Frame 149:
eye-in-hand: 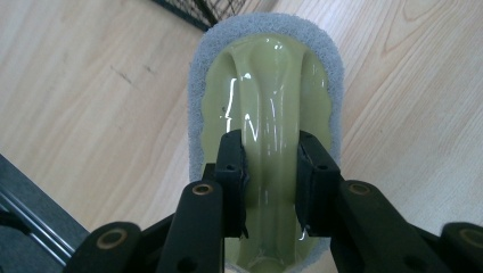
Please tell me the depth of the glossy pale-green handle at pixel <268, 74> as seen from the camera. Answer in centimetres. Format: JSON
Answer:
{"answer_cm": 9.1}
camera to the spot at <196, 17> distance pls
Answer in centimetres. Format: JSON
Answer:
{"answer_cm": 21.5}
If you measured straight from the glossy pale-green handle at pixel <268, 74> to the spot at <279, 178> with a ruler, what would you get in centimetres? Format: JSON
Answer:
{"answer_cm": 3.8}
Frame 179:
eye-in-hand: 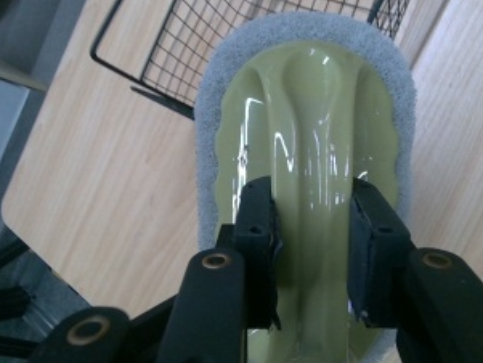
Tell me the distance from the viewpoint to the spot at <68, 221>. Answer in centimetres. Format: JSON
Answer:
{"answer_cm": 41.2}
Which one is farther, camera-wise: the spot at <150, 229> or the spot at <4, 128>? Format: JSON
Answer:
{"answer": "spot at <4, 128>"}
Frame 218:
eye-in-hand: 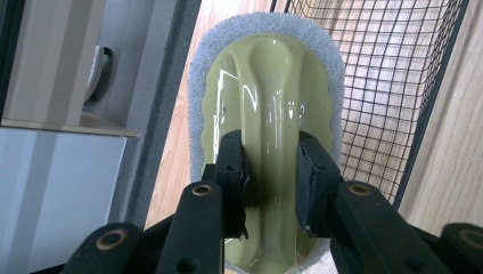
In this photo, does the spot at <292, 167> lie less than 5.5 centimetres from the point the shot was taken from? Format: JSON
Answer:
{"answer": false}
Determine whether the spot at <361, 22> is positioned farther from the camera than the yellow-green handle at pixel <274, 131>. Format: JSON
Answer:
{"answer": true}
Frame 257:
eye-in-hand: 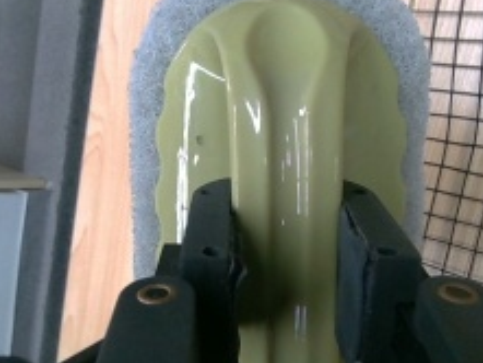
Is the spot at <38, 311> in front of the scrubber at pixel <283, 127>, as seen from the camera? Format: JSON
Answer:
{"answer": false}
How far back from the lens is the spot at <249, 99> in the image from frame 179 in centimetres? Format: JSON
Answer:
{"answer_cm": 10.1}
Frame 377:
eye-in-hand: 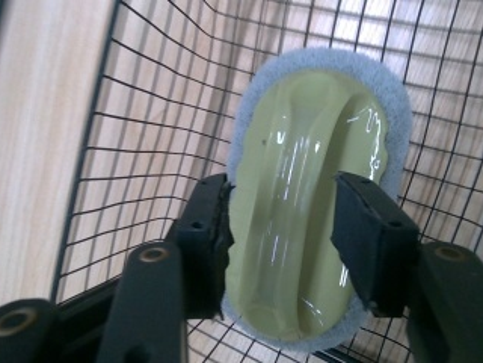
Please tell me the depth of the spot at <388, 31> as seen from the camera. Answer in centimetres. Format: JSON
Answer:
{"answer_cm": 15.2}
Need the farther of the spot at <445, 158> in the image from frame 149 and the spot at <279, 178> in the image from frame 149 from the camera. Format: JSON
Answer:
{"answer": "spot at <445, 158> in the image from frame 149"}
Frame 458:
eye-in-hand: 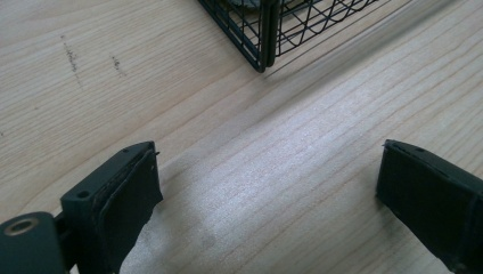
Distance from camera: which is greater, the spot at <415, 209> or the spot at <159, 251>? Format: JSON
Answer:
{"answer": "spot at <159, 251>"}
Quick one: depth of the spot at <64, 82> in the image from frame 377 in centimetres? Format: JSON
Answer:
{"answer_cm": 23.0}
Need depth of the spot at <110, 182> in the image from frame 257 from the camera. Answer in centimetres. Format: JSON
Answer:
{"answer_cm": 39.6}
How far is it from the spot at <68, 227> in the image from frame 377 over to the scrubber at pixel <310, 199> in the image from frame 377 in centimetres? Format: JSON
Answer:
{"answer_cm": 9.2}
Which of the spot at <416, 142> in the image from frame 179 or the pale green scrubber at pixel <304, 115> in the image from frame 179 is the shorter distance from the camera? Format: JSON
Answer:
{"answer": "pale green scrubber at pixel <304, 115> in the image from frame 179"}
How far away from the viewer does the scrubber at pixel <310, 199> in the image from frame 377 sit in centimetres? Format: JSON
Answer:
{"answer_cm": 9.9}
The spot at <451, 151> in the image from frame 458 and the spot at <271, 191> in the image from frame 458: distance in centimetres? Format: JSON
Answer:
{"answer_cm": 7.9}
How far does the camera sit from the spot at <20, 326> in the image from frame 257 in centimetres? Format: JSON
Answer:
{"answer_cm": 141.0}
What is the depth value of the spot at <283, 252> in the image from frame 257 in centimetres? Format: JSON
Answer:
{"answer_cm": 9.1}
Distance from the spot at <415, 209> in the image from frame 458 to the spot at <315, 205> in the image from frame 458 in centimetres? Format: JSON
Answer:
{"answer_cm": 3.6}
